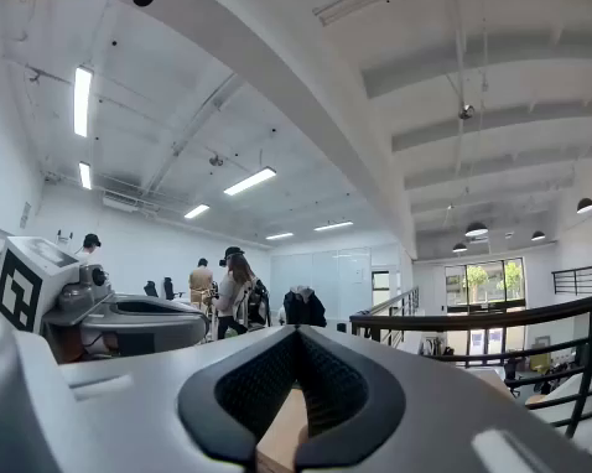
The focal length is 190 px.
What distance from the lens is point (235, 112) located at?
2.363 metres

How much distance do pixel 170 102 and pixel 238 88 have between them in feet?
3.265

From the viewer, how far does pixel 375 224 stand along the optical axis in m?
5.287

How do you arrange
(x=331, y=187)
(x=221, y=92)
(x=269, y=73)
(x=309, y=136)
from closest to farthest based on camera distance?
(x=269, y=73) < (x=309, y=136) < (x=221, y=92) < (x=331, y=187)

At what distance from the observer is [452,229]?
487.1cm

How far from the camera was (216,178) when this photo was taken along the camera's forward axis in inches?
161.98

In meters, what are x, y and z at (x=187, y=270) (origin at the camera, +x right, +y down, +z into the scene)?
(-3.250, 1.017, 5.106)

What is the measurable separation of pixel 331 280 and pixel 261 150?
4.156 metres

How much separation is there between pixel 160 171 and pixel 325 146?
3.825 meters

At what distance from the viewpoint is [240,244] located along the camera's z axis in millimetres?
6469

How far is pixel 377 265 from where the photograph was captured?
529.0 centimetres

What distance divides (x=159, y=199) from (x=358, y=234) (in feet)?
19.250

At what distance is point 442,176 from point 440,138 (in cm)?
135.7

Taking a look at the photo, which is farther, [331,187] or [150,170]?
[331,187]

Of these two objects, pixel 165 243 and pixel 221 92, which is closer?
pixel 221 92

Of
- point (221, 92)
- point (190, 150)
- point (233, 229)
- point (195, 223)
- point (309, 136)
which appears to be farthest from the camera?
point (233, 229)

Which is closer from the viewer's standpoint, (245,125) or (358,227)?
(245,125)

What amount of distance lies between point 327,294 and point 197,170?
487.5cm

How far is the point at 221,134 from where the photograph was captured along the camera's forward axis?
109.44 inches

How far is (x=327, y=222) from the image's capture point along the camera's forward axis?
5775 mm

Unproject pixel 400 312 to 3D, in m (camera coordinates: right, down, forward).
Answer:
(1.810, 1.327, 2.829)

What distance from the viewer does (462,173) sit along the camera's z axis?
3.058 meters

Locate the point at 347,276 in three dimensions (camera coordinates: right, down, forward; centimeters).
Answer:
(155.9, 122.5, 545.2)
